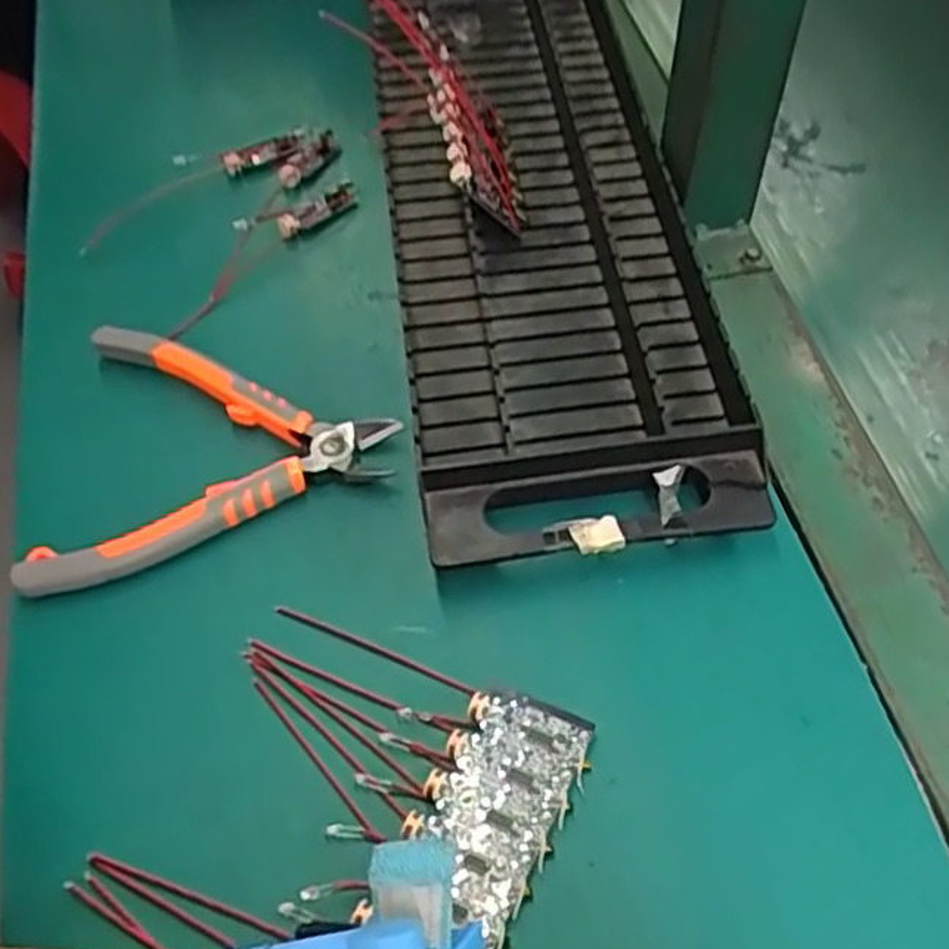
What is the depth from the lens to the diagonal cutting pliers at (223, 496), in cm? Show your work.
Edge pixels: (94, 332), (393, 435)
Physical span parallel to the image plane: about 13.3 cm
Span in pixels = sqrt((393 - 94)^2 + (435 - 332)^2) = 316 px
Focal length: about 960 px
Depth = focal length * physical span / span in pixels = 960 * 13.3 / 316 = 40.4 cm
